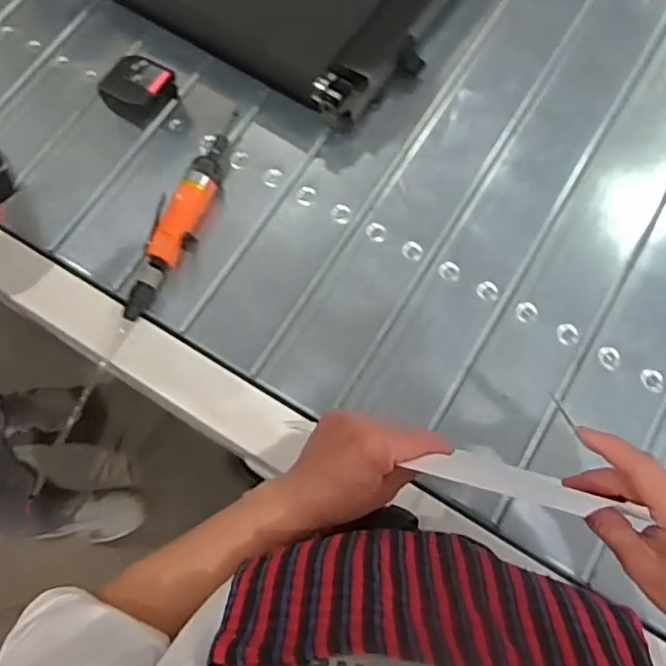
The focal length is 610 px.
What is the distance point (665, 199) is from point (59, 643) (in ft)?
2.540

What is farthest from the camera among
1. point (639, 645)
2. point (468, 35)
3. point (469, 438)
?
point (468, 35)

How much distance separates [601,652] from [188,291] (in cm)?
56.6

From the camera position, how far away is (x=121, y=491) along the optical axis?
1.322 m

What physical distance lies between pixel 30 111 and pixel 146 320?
354 mm

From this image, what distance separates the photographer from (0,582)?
124.7 cm

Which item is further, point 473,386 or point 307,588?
point 473,386

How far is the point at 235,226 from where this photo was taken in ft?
2.433

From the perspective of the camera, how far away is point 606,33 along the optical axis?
2.781 feet

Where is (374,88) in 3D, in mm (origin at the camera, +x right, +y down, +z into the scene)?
(52, -306, 758)

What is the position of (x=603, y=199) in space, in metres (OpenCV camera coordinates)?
(0.330, -0.163, 0.739)

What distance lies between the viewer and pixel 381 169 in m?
0.768

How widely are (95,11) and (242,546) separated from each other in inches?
32.29

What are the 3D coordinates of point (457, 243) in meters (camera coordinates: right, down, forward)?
(0.148, -0.107, 0.720)

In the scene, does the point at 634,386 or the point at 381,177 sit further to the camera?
the point at 381,177

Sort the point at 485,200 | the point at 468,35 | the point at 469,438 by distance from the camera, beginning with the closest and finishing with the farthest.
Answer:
the point at 469,438
the point at 485,200
the point at 468,35

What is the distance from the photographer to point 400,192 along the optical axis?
2.483 feet

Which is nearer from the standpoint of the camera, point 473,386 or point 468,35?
point 473,386

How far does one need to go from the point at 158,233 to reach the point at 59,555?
2.931 feet

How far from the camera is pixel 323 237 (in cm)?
73.2

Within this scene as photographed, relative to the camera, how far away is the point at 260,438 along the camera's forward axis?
25.59 inches

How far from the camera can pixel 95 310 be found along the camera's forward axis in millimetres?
704

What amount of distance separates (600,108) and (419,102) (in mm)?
238
